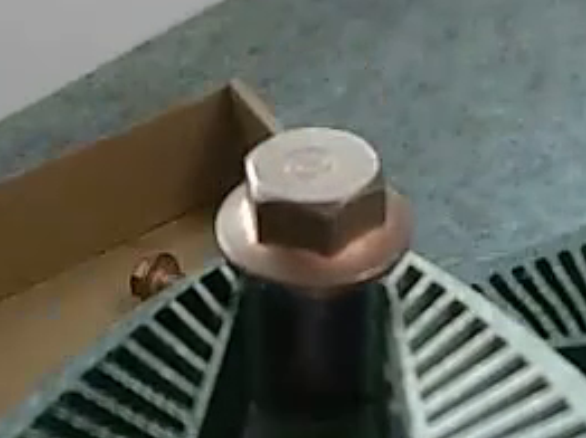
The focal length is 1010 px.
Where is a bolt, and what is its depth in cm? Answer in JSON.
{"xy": [314, 177], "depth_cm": 11.1}
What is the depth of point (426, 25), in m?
0.498
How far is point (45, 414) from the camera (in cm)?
9.4
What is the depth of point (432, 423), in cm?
9.1
